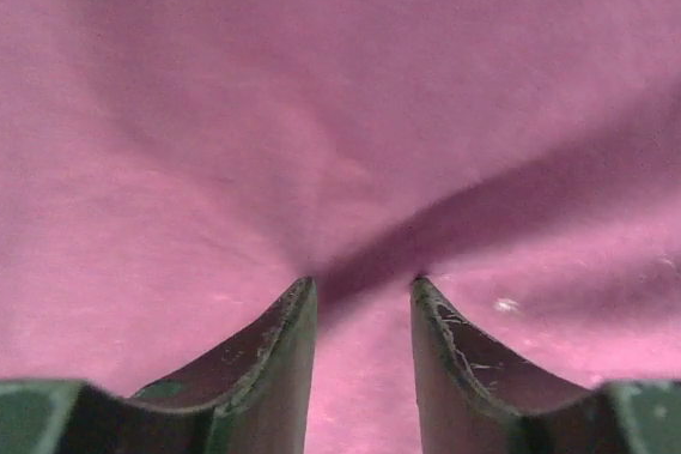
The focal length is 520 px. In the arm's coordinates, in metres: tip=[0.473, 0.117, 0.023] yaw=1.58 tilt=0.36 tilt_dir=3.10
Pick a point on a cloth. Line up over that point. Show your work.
Cloth: pixel (549, 120)
Going straight down, the gripper lands at: (362, 281)
Error right in the picture ≈ 0.046 m
Error up in the picture ≈ 0.050 m
Picture right, in the arm's axes = (cos(yaw), sin(yaw)) = (cos(1.58), sin(1.58)) = (-0.009, 1.000)
Picture up, in the arm's axes = (-sin(yaw), cos(yaw)) = (-1.000, -0.009)
Move = error right · picture right + error up · picture up = 0.046 · (-0.009, 1.000) + 0.050 · (-1.000, -0.009) = (-0.050, 0.046) m
Goal = tip + move = (0.473, 0.117) + (-0.050, 0.046) = (0.423, 0.163) m
Length of the move = √((-0.050)² + 0.046²) = 0.068 m
Lined up before moving (within 0.02 m)? 0.068 ≥ 0.02, so no
